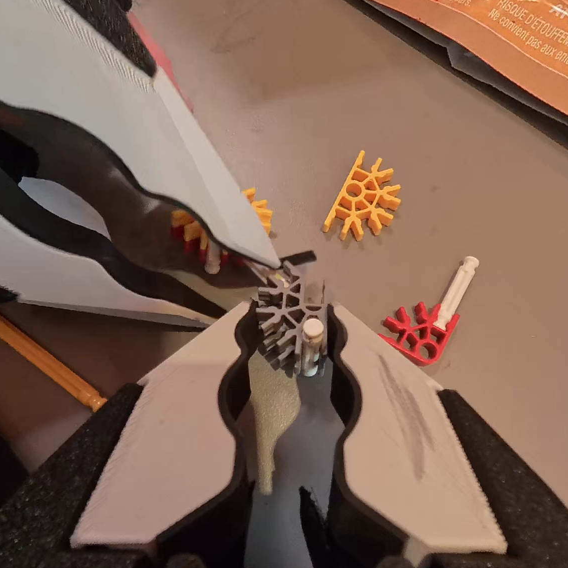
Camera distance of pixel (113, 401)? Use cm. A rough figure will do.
about 9 cm

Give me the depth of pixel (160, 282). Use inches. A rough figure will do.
about 5 in

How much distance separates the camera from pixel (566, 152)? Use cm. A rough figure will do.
about 18 cm

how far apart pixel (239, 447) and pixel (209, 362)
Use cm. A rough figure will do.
about 3 cm

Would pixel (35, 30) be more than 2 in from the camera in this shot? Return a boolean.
true

